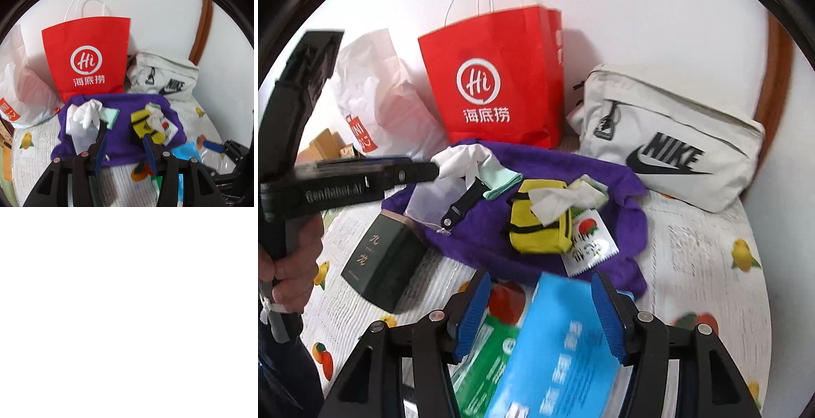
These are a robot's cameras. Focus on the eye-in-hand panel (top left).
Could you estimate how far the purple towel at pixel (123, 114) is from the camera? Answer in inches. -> 12.3 inches
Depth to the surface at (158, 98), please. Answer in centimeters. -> 34.6 centimeters
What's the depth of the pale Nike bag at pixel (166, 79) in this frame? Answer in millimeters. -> 323 millimeters
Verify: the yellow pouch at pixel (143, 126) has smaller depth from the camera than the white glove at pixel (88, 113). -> no
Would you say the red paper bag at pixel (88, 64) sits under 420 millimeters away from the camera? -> yes
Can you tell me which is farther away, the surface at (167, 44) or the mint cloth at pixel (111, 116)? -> the surface at (167, 44)
